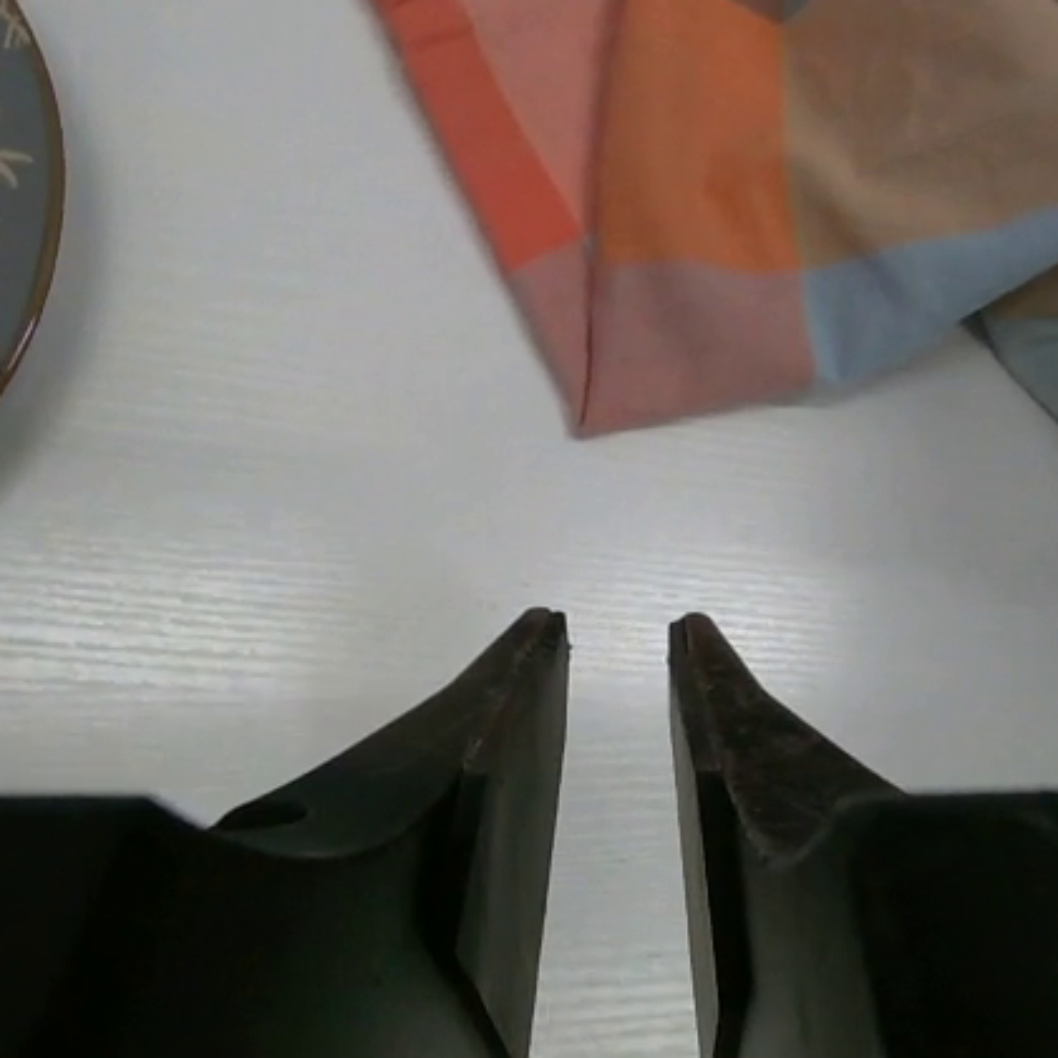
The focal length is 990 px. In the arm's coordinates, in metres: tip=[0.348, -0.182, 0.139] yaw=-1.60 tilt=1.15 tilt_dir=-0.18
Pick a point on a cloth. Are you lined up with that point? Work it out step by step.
Cloth: pixel (762, 147)
Spot straight below the gripper: (491, 689)
Error right in the image ≈ 0.076 m
Error up in the image ≈ 0.166 m
Image right, in the arm's axes = (cos(yaw), sin(yaw)) = (cos(-1.60), sin(-1.60)) = (-0.029, -1.000)
Image up, in the arm's axes = (-sin(yaw), cos(yaw)) = (1.000, -0.029)
Move = error right × image right + error up × image up = 0.076 × (-0.029, -1.000) + 0.166 × (1.000, -0.029) = (0.164, -0.081) m
Target = tip + move = (0.348, -0.182) + (0.164, -0.081) = (0.512, -0.263) m
Length of the move = √(0.164² + (-0.081)²) = 0.183 m
Lined up (within 0.02 m)? 0.183 ≥ 0.02, so no
